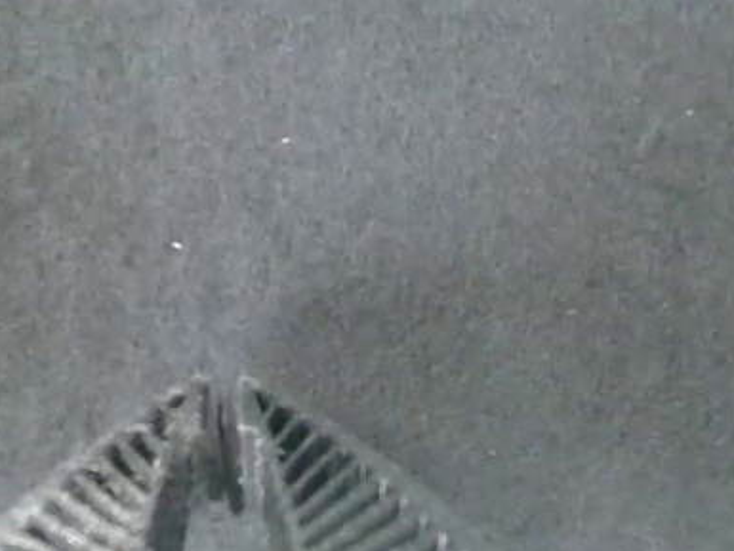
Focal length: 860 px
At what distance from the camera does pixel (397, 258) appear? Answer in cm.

14.2

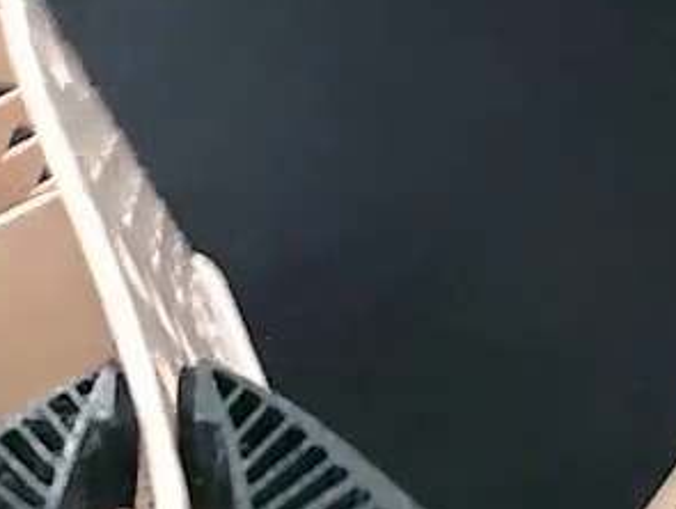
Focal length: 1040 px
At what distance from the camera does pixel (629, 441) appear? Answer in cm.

29.8

